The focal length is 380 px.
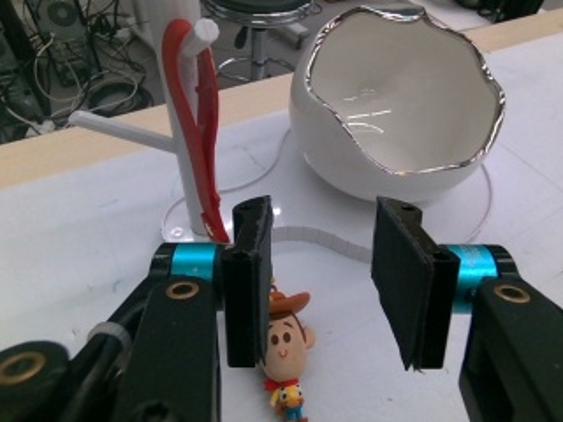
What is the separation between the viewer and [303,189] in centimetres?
27.9

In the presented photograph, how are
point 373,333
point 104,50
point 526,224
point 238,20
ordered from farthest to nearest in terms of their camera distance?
point 104,50
point 238,20
point 526,224
point 373,333

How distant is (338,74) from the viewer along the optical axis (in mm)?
275

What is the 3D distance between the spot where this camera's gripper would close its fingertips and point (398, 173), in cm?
11.9

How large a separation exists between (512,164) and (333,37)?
0.660 feet

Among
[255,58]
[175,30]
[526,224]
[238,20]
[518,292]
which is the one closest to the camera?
[518,292]

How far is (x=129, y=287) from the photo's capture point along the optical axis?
0.236m

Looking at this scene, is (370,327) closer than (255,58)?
Yes

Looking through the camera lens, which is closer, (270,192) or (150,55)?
(270,192)

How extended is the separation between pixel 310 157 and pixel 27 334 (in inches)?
7.70

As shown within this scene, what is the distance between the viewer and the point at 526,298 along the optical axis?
0.067 meters

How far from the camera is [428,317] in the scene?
0.250ft

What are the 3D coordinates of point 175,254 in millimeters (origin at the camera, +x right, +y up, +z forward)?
(-23, -9, 82)

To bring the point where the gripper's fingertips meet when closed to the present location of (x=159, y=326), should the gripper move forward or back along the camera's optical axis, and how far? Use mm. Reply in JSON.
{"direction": "back", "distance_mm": 53}

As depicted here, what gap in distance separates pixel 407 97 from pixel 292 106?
10.3cm

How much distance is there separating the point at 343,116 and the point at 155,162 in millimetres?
153

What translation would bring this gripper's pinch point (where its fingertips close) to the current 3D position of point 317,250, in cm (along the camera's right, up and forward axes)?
(1.3, -1.9, 14.6)

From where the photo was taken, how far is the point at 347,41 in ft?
0.847

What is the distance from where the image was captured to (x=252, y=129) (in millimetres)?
341

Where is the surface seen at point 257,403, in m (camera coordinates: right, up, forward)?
(-0.012, -0.099, 0.196)

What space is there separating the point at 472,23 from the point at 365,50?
214.8 cm

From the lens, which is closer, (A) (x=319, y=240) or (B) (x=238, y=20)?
(A) (x=319, y=240)

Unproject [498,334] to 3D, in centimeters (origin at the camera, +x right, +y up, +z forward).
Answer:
(3.5, -2.0, 6.1)

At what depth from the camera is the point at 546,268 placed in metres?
0.261

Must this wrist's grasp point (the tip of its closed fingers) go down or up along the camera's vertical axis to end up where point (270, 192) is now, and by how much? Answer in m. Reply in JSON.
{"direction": "up", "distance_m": 0.021}

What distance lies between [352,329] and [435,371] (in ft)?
0.165

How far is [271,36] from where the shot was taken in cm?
188.7
